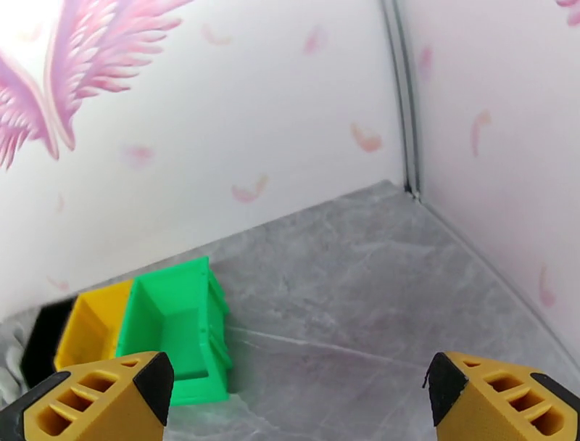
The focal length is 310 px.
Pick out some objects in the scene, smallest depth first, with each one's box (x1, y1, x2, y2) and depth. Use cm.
yellow plastic bin: [54, 280, 133, 371], 35.8 cm
green plastic bin: [116, 257, 232, 405], 41.1 cm

